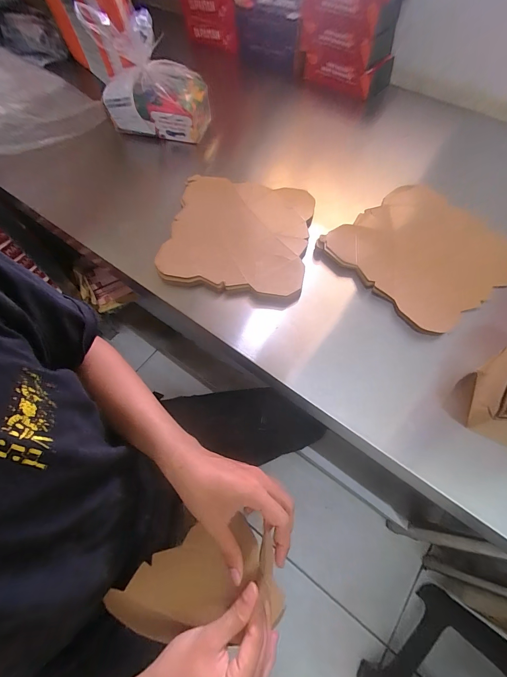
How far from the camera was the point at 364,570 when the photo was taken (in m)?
0.98

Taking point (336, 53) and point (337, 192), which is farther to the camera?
point (337, 192)

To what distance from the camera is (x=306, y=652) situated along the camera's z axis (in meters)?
0.90

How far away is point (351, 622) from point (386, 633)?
96 mm

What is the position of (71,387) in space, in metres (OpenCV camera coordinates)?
(-0.177, 0.048, 0.305)

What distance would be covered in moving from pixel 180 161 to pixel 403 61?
55.5 cm

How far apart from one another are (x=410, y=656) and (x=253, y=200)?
1.21 meters

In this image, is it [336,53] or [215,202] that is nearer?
[215,202]

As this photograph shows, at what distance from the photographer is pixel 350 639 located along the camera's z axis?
2.956 ft

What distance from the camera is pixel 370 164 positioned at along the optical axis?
0.97 meters

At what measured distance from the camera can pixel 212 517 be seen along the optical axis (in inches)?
13.11

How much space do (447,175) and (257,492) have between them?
1.03m

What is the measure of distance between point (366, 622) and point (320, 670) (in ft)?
0.59

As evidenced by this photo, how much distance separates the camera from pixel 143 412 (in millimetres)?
382

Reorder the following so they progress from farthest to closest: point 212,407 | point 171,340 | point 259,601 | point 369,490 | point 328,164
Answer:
point 171,340 → point 328,164 → point 369,490 → point 212,407 → point 259,601

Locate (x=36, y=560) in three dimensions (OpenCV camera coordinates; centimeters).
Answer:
(-17.7, 18.1, 25.5)

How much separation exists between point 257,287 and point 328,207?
823 mm

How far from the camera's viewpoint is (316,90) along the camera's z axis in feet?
2.63

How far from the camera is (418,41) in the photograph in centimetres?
67.9

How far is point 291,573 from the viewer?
1.00 m

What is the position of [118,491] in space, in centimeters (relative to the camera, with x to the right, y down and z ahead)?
(-15.3, 17.4, 35.6)

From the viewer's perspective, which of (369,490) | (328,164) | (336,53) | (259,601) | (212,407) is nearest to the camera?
(259,601)

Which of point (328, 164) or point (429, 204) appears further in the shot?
point (328, 164)
